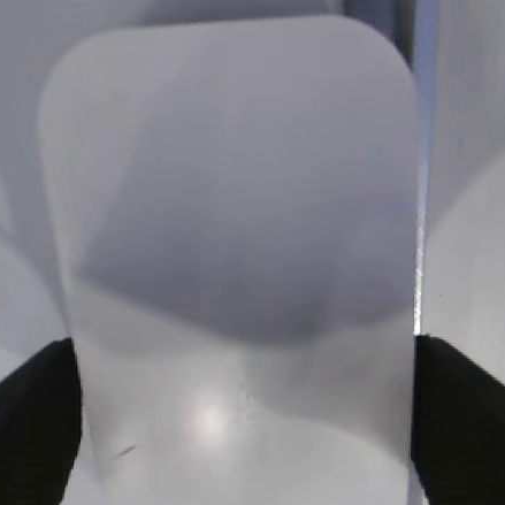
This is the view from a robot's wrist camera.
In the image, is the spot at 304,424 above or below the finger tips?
The spot at 304,424 appears below the finger tips in the image.
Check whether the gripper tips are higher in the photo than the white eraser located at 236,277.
No.
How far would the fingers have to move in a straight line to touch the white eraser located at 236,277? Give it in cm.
3 cm in a straight line.
